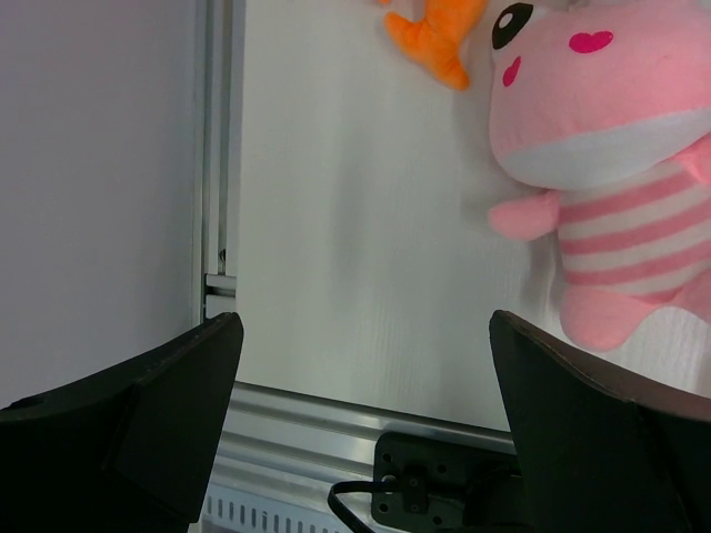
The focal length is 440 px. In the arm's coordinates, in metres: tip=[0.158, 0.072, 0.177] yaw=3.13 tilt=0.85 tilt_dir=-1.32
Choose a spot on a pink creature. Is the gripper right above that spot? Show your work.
Pink creature: pixel (601, 99)
Going straight down, the gripper lands at: (434, 281)
Error right in the image ≈ 0.087 m
Error up in the image ≈ 0.090 m
Image right, in the arm's axes = (cos(yaw), sin(yaw)) = (cos(3.13), sin(3.13)) = (-1.000, 0.012)
Image up, in the arm's axes = (-sin(yaw), cos(yaw)) = (-0.012, -1.000)
Move = error right × image right + error up × image up = 0.087 × (-1.000, 0.012) + 0.090 × (-0.012, -1.000) = (-0.088, -0.089) m
New position = tip + move = (0.158, 0.072) + (-0.088, -0.089) = (0.070, -0.017) m
Length of the move = √((-0.088)² + (-0.089)²) = 0.125 m
Lined up (within 0.02 m)? 0.125 ≥ 0.02, so no
